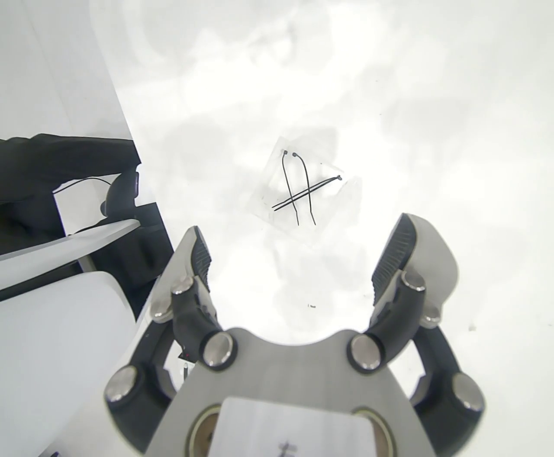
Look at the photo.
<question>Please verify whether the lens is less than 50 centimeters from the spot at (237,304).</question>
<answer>yes</answer>
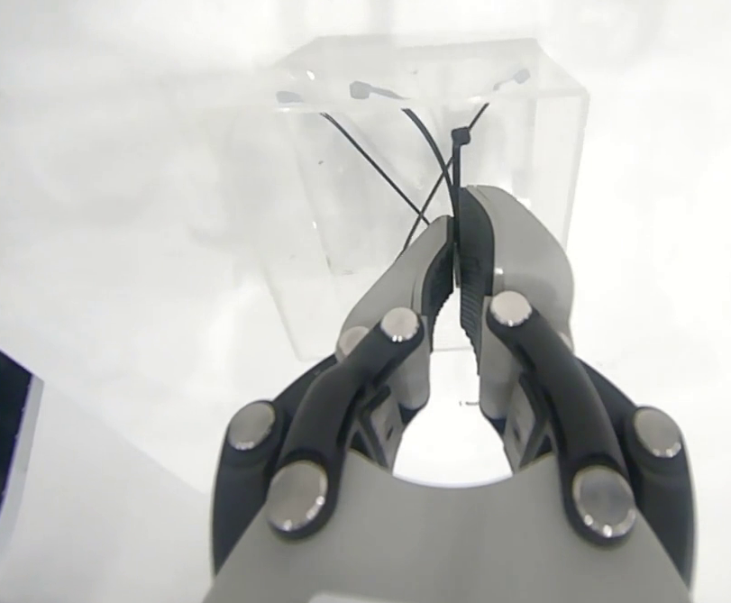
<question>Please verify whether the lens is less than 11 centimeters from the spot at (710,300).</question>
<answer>no</answer>
